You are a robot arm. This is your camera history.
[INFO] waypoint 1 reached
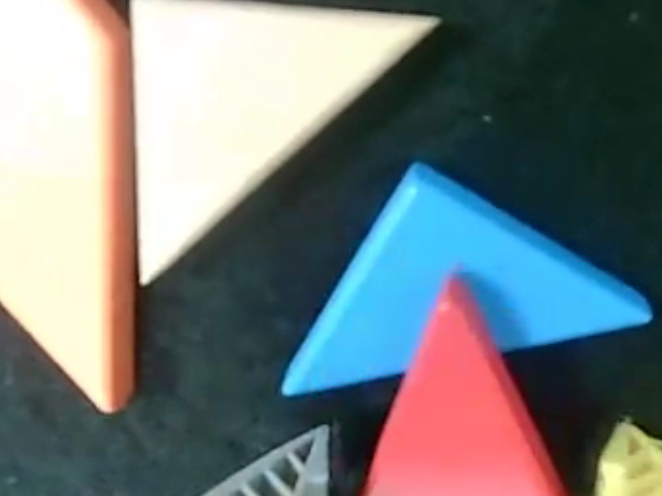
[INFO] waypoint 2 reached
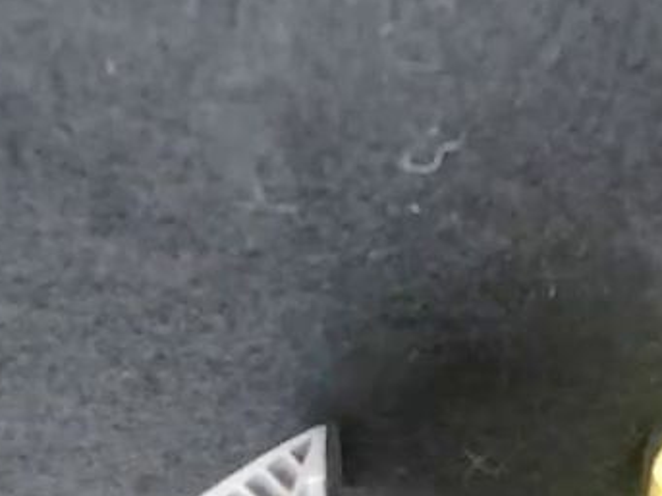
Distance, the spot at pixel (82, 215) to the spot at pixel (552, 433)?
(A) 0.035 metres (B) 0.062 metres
B
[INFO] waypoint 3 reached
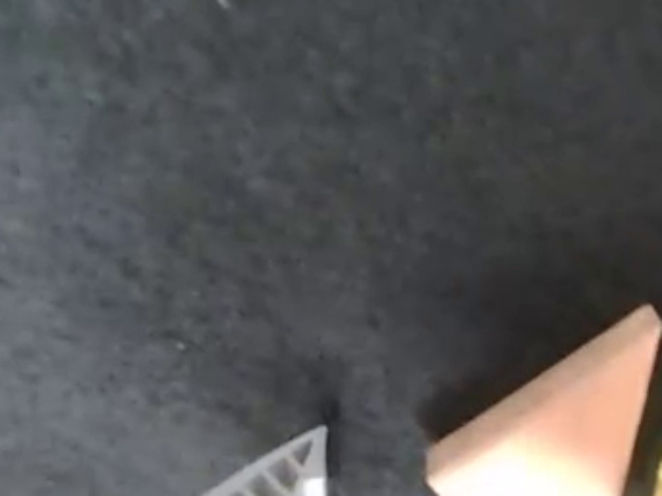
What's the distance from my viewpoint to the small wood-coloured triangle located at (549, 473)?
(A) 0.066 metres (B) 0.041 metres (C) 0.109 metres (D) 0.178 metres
C
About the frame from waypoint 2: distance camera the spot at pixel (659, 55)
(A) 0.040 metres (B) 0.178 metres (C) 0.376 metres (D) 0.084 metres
D
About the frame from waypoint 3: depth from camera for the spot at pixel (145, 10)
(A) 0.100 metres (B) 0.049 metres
A
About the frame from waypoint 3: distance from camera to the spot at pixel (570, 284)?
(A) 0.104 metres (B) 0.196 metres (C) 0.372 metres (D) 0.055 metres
A
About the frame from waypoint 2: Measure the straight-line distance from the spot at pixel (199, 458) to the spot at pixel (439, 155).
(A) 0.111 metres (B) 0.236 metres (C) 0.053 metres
C
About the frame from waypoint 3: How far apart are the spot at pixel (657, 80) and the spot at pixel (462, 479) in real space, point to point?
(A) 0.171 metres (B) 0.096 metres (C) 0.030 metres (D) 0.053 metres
D
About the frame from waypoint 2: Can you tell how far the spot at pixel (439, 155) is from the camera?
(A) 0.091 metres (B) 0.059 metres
A
